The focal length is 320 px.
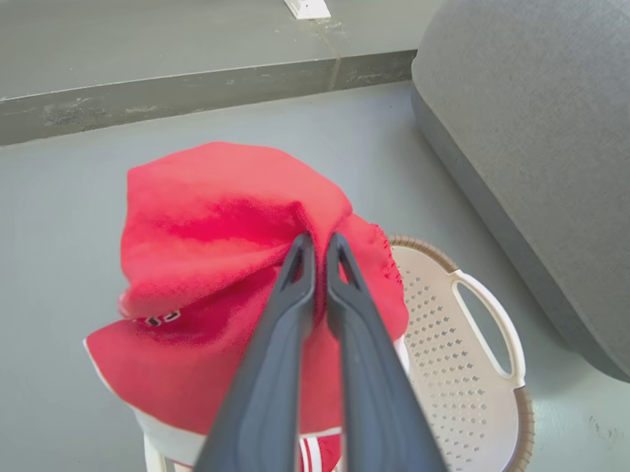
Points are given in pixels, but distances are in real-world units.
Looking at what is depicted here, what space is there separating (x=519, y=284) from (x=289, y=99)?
19.06 inches

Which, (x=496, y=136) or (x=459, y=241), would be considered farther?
(x=459, y=241)

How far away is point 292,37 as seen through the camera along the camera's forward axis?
54.0 cm

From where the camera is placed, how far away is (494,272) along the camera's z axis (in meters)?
0.491

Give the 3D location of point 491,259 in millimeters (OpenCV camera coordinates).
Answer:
(272, 37, 500)

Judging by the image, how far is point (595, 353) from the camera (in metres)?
0.366

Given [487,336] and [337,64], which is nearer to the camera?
[487,336]

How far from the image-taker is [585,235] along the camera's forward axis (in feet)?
1.075

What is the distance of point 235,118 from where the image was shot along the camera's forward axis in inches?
20.64

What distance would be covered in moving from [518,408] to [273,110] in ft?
1.705

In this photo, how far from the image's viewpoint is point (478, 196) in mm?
453

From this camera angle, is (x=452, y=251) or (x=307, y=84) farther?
(x=307, y=84)

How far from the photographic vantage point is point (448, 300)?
325mm

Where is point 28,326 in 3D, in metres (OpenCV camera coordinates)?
(-0.321, 0.102, 0.344)

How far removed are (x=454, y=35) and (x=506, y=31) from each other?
7.3cm

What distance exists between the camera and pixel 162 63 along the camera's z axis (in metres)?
0.455

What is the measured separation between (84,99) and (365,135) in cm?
43.1

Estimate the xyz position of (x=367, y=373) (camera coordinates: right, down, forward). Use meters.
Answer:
(0.010, 0.026, 0.061)

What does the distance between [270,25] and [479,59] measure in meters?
0.360

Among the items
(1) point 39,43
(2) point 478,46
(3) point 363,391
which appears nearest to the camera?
(3) point 363,391

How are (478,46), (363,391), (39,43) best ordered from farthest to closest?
(39,43) > (478,46) > (363,391)

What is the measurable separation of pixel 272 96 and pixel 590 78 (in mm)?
432

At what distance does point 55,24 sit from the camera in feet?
1.482
